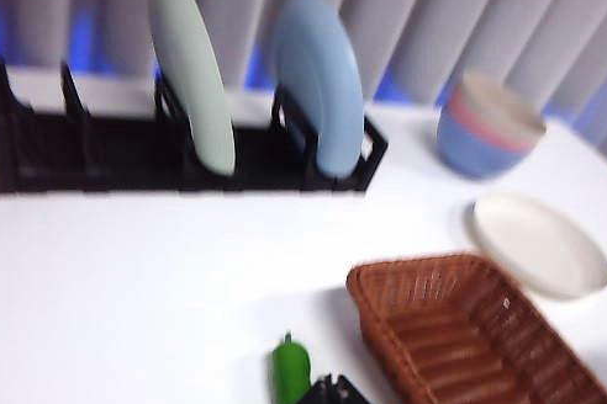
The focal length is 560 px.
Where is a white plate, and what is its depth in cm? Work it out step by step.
Pixel: (529, 238)
Edge pixels: (475, 203), (601, 287)
Span in the image = √((601 - 475)² + (287 - 203)²) = 151 px
Real span ≈ 18.8 cm
Distance = focal length × real span / span in the image = 560 × 18.8 / 151 = 69.7 cm
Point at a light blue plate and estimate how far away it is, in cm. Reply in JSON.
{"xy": [316, 65], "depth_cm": 56.0}
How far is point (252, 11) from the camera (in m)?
0.697
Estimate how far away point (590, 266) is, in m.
0.736
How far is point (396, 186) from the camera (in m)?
0.751
